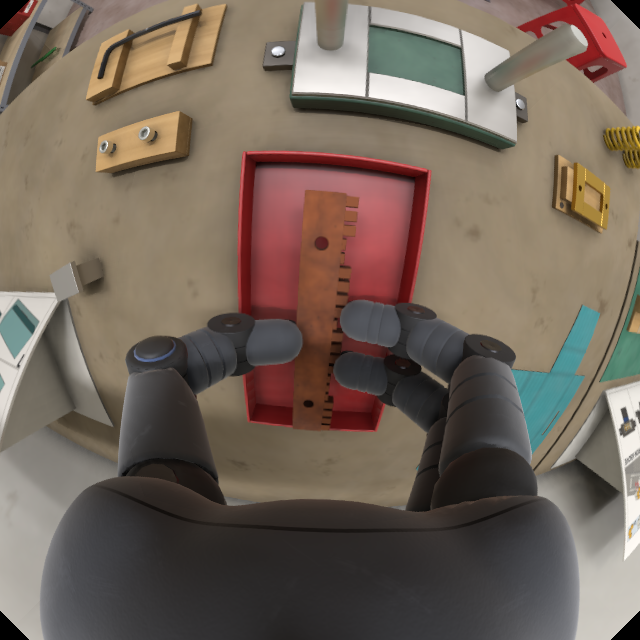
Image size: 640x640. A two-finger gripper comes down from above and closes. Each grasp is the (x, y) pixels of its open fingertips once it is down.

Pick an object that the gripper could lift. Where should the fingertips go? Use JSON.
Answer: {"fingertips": [[79, 249], [93, 298]]}

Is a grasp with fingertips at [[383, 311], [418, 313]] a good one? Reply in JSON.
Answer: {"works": false, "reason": "misses"}

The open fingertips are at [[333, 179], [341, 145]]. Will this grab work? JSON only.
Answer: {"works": true}

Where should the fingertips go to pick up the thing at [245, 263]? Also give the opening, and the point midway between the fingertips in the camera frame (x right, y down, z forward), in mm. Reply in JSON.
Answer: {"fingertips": [[230, 237], [267, 239]], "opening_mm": 25, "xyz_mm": [-47, -54, 161]}

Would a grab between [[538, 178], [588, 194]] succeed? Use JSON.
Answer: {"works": false, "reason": "finger_hits_object"}

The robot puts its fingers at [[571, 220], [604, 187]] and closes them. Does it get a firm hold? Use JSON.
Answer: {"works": false, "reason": "slips"}

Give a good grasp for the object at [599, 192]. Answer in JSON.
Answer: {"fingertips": [[579, 233], [584, 164]]}

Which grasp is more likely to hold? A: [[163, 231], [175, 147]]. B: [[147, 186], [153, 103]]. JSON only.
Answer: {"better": "B", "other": "finger_hits_object"}

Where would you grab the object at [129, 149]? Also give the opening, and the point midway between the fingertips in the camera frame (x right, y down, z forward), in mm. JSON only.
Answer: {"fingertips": [[140, 178], [146, 113]], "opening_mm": 53, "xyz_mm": [-130, -129, 129]}

